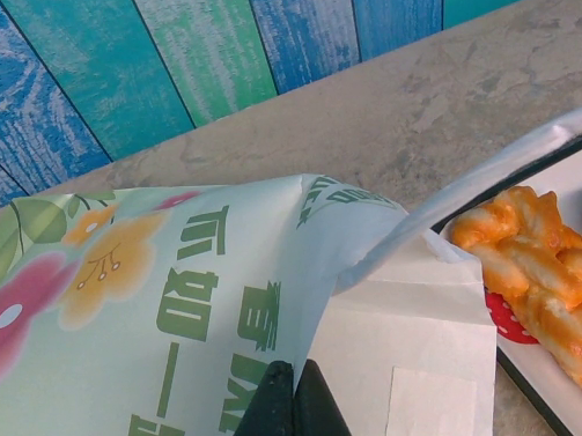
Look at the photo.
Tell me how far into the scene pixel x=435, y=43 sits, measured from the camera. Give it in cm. 45.7
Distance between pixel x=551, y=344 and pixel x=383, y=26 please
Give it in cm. 35.1
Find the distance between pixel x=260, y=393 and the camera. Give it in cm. 7.7
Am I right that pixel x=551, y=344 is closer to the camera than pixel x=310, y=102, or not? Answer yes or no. Yes.
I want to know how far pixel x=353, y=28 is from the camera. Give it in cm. 45.7
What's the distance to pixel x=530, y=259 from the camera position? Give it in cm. 25.8
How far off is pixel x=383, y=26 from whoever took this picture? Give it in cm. 46.4
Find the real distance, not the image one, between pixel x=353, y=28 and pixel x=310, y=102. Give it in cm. 9.0
